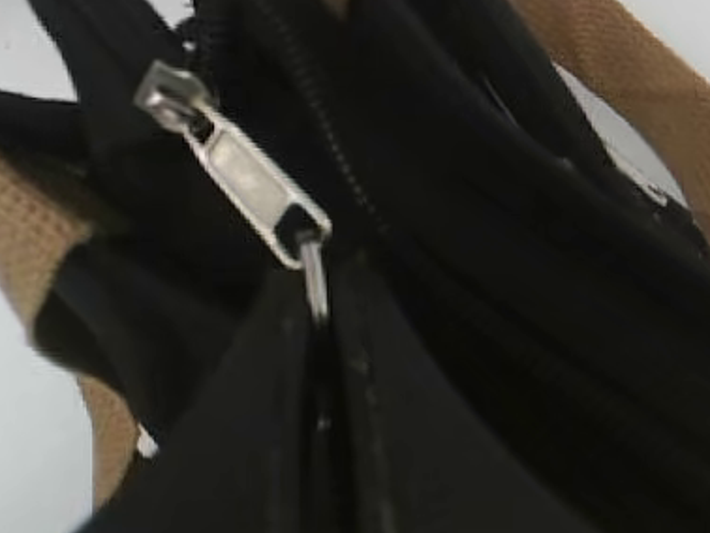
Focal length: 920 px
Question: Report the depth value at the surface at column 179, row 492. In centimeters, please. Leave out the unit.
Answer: 7.6

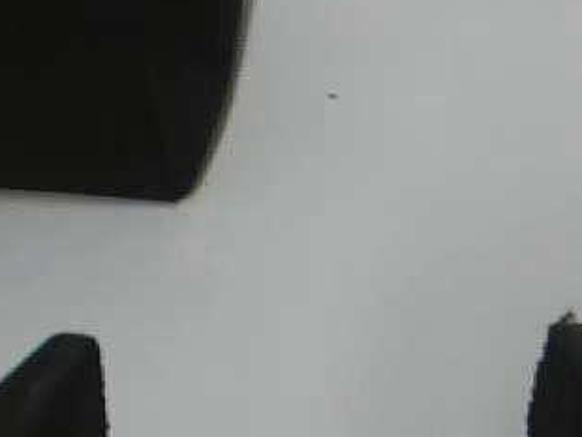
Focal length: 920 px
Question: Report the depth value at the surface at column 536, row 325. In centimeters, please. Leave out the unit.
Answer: 38.9

